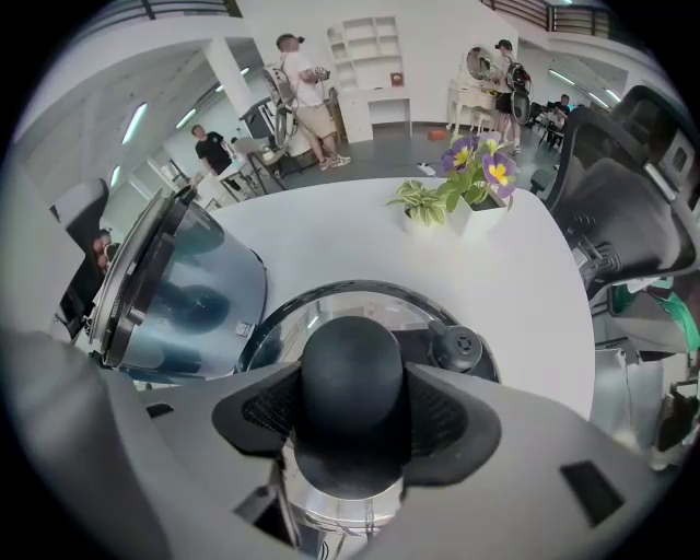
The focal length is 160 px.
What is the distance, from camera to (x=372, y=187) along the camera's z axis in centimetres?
31.3

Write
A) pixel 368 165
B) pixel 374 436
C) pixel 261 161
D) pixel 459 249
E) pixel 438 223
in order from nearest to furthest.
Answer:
pixel 374 436, pixel 438 223, pixel 459 249, pixel 261 161, pixel 368 165

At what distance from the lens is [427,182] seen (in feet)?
0.971

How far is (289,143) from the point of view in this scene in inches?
66.99

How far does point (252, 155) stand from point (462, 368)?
7.665 feet

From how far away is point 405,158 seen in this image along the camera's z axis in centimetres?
178.6

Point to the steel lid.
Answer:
(287, 327)

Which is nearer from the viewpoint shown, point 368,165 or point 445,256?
point 445,256

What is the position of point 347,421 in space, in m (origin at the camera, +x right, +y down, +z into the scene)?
(-0.004, 0.084, 0.083)

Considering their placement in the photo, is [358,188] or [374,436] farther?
[358,188]

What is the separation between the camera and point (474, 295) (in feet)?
0.606

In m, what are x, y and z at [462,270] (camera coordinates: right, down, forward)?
(0.146, -0.016, 0.202)

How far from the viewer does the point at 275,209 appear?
36.5cm

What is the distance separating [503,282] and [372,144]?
113.06 inches

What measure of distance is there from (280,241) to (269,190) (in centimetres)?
239.3

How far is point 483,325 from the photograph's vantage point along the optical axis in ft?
0.550

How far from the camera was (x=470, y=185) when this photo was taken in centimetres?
14.0

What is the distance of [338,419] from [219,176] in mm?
3186
